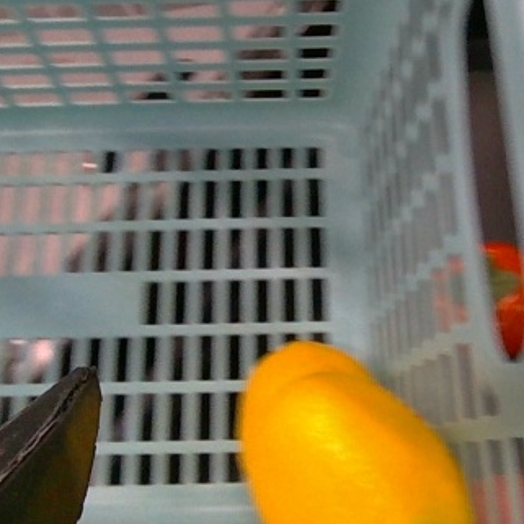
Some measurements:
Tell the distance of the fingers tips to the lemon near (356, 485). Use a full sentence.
The distance from the fingertips to the lemon near (356, 485) is 10.7 centimetres.
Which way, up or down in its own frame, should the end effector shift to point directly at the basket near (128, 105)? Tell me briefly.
It's down.
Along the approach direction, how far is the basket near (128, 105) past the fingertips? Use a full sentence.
In the pointing direction, the distance still to close between the jaws and the basket near (128, 105) is 25.3 centimetres.
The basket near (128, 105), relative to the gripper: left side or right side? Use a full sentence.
Relative to my fingers, the basket near (128, 105) is on my left.
